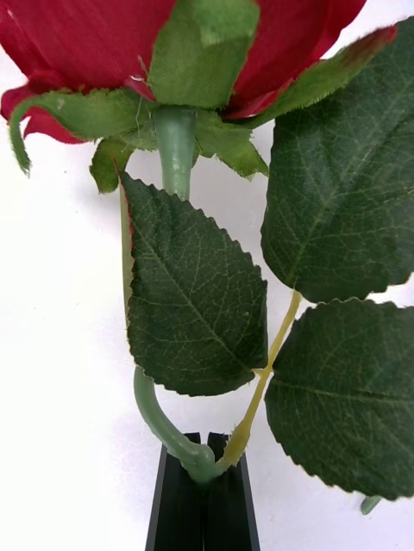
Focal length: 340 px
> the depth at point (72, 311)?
16.0 cm.
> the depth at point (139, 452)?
18.4 cm.
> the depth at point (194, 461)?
8.9 cm.
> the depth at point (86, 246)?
15.3 cm.
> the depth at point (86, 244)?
15.3 cm.
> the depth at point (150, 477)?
18.9 cm.
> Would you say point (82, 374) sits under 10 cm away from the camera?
No.
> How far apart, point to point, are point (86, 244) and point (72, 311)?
3.3 cm.
